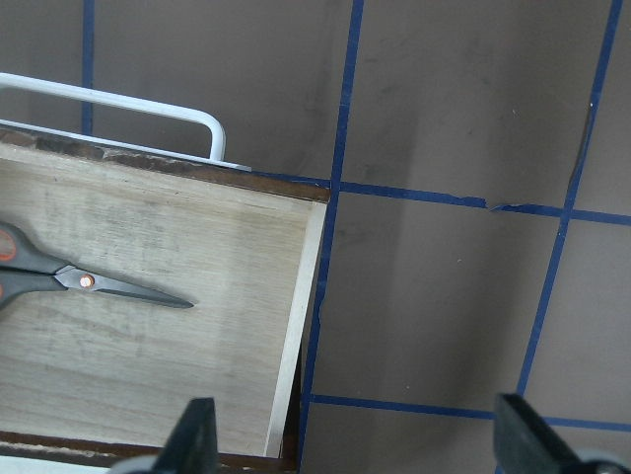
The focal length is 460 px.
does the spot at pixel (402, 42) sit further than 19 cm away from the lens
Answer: Yes.
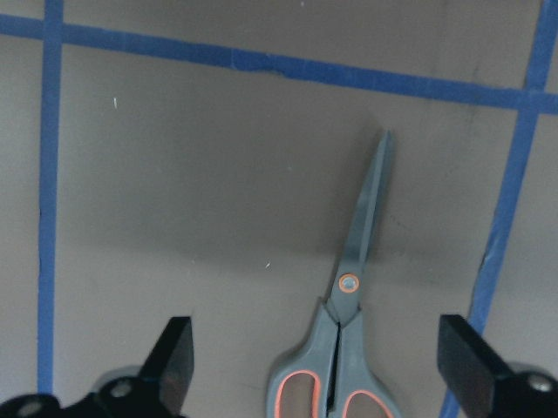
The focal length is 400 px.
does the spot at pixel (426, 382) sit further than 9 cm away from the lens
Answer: Yes.
